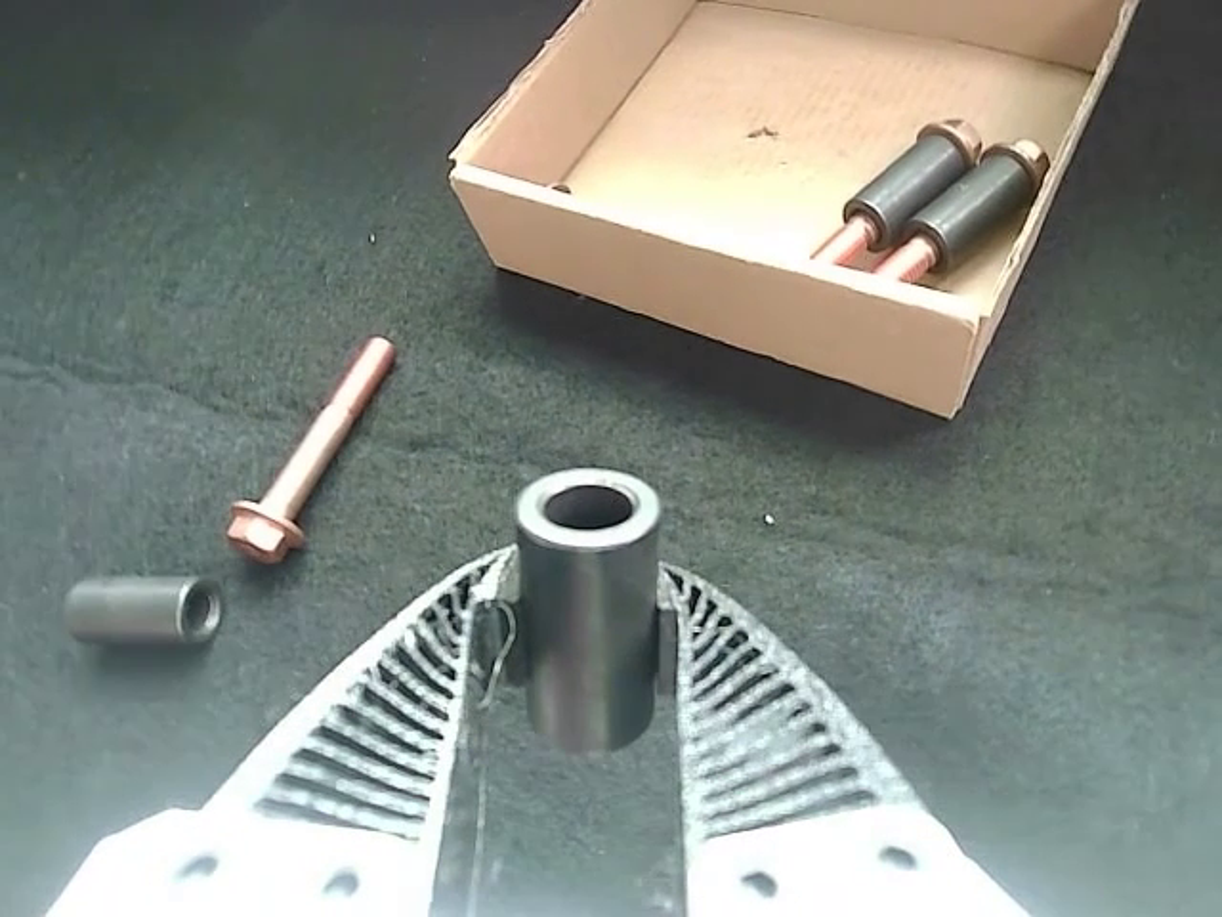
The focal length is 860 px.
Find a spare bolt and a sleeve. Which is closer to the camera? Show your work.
Spare bolt: at (314, 447), depth ≈ 25.5 cm
Sleeve: at (590, 640), depth ≈ 11.4 cm
Compare the depths: 11.4 < 25.5
Closer to the camera: sleeve
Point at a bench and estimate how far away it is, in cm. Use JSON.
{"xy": [193, 190], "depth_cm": 35.5}
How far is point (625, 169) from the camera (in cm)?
30.5
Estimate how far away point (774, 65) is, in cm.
31.3
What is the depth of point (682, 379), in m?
0.260
